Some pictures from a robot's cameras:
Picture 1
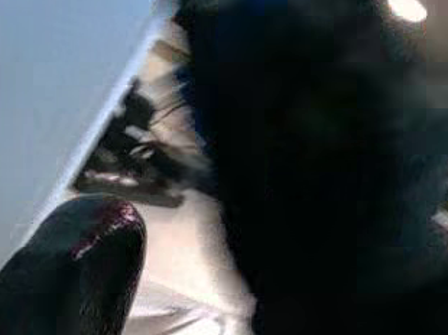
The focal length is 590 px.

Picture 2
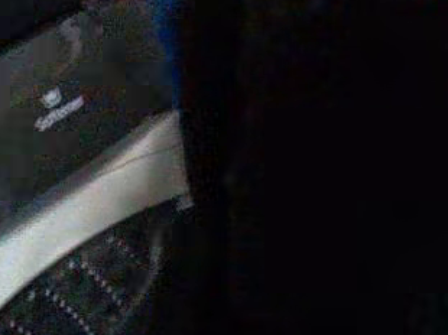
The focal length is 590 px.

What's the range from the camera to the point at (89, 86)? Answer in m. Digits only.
0.369

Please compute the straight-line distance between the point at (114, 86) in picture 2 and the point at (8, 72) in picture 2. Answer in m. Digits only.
0.063

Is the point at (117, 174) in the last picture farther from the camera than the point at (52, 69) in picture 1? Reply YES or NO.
YES.

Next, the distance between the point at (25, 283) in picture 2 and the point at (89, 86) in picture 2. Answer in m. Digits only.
0.160

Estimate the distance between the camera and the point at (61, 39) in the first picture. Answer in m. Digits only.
0.254

